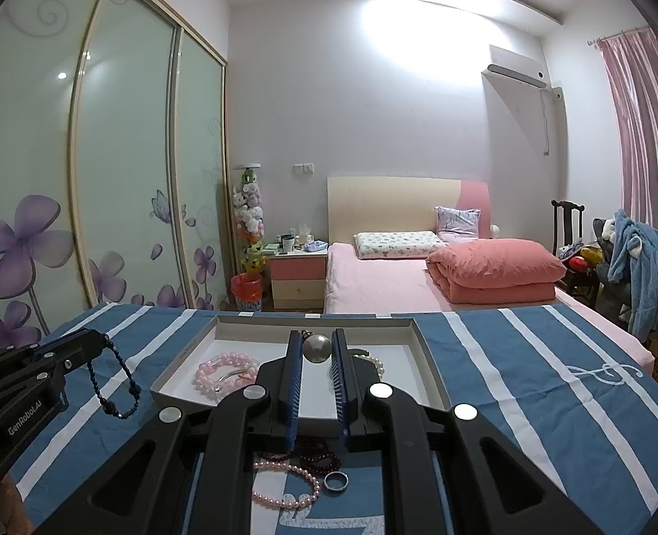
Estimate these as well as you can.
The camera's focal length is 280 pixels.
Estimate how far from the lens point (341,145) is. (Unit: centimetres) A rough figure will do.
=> 215 cm
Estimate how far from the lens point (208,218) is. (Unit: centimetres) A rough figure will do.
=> 193 cm
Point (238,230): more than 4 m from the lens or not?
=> no
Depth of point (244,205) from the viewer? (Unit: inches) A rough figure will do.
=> 83 in
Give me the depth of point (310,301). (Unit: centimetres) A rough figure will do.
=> 215 cm
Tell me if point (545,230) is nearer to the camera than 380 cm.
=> yes
